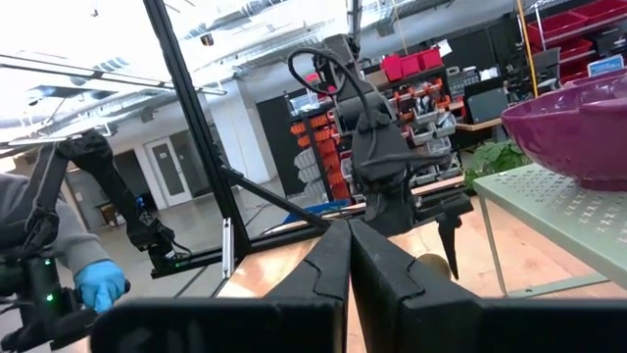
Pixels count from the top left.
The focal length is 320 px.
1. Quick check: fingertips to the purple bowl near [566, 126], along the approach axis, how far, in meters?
0.111
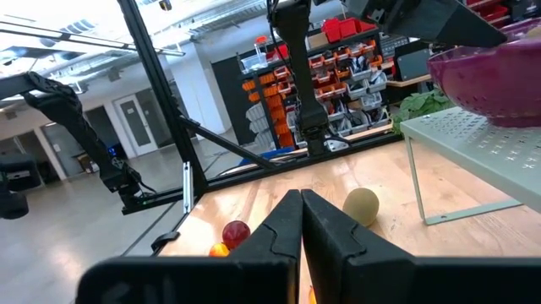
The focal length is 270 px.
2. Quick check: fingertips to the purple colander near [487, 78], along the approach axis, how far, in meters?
0.112
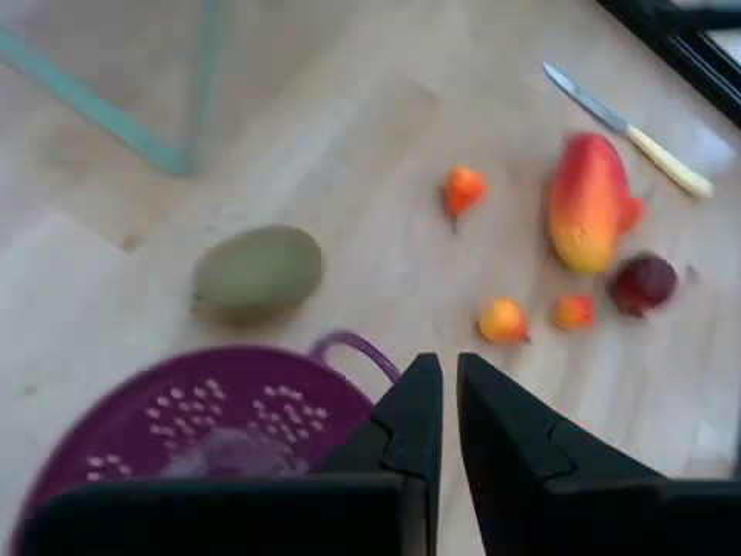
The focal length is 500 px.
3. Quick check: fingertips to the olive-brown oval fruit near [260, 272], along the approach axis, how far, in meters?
0.149
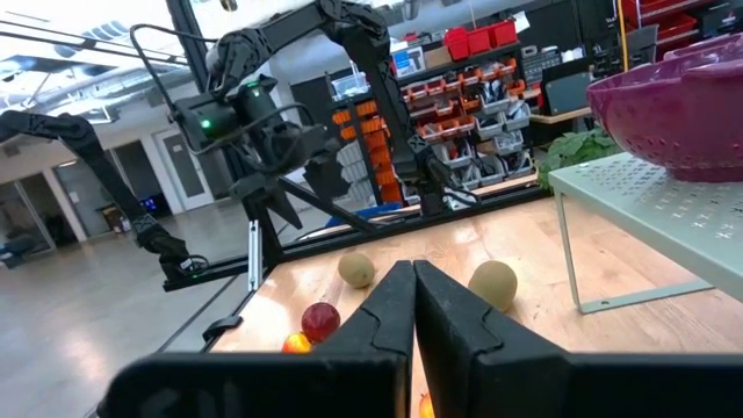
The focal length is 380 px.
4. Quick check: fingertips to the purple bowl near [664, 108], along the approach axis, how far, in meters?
0.115
